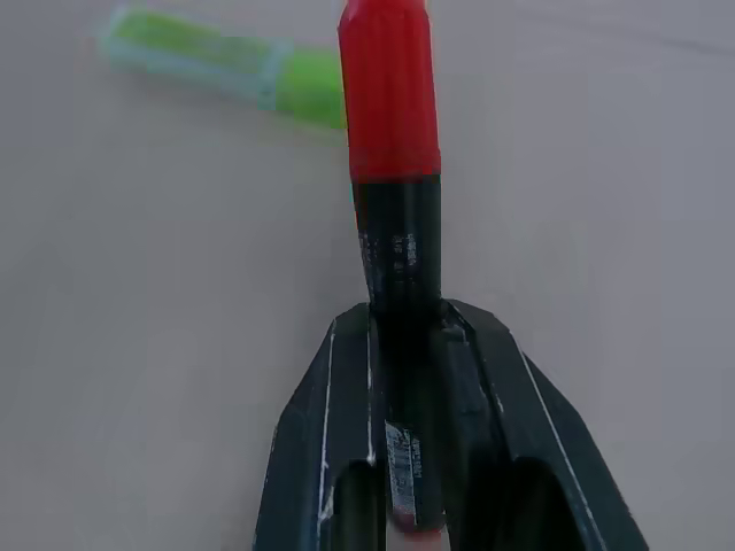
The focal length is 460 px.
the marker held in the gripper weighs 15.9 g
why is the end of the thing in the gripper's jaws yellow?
it isn't yellow, the end of the thing in the jaws is red.

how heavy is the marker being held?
15.9 g

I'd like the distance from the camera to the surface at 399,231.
7.7cm.

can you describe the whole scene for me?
a dark gripper is holding a black marker-like object with a red end over a plain greyish surface. a blurry bright green object with a pale blue section lies on the surface behind it. the lighting is fairly dim.

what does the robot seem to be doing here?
it seems to be picking up or moving a marker with its gripper.

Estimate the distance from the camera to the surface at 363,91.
7.2cm.

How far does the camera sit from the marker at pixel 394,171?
7.4cm.

